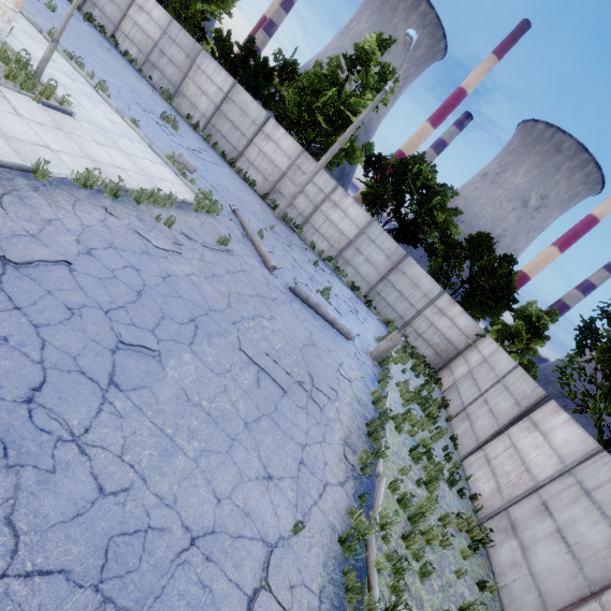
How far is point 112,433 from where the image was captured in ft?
13.3

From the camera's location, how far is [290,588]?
13.7ft

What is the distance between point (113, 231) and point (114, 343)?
307 cm

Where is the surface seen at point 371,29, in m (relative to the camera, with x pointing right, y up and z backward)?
(14.96, 62.87, -77.06)

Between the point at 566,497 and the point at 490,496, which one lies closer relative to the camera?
the point at 566,497

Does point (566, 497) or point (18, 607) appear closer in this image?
point (18, 607)

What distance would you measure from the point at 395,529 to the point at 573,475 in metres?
5.17

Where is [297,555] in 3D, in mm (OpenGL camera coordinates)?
(-96, -3326, -4619)

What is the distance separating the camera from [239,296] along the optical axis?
8.98m

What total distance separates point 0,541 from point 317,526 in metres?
3.84

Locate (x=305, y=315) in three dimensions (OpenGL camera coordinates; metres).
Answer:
(0.01, -0.31, -11.53)

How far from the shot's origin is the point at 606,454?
805cm

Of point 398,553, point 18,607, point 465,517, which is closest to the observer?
point 18,607

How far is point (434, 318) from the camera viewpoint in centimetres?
1989

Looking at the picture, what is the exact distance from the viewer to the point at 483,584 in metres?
7.10

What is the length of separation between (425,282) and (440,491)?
41.5 ft

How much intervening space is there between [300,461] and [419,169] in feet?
78.6

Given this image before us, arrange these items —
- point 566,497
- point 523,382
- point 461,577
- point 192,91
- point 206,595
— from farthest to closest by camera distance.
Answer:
1. point 192,91
2. point 523,382
3. point 566,497
4. point 461,577
5. point 206,595

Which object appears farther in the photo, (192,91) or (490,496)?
(192,91)

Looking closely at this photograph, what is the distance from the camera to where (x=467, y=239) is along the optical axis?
21721 mm

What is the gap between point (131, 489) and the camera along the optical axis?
3.76m

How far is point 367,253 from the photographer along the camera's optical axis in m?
20.4

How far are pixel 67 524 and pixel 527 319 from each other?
22059mm
